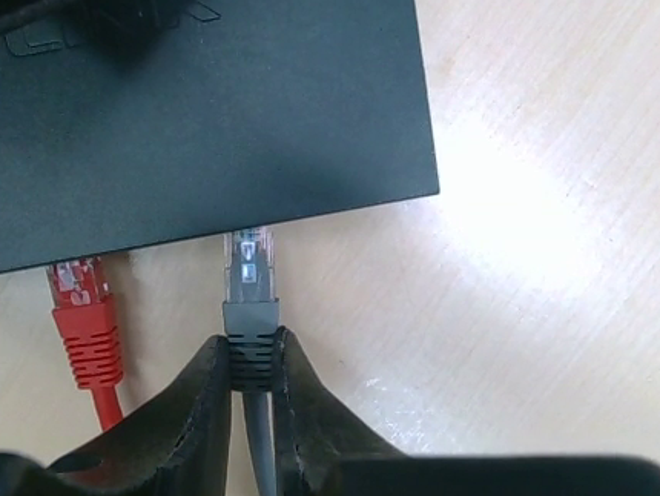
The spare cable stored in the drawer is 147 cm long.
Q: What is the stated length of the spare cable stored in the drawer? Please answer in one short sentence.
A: The spare cable is 147 cm long.
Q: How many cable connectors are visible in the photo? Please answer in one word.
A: Two
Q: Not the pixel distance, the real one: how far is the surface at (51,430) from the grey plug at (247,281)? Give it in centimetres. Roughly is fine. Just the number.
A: 8
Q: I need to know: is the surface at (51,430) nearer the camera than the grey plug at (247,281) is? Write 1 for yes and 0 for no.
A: 0
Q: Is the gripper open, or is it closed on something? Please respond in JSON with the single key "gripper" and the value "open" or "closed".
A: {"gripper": "closed"}
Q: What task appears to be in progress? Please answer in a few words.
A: Plugging in or unplugging a network cable
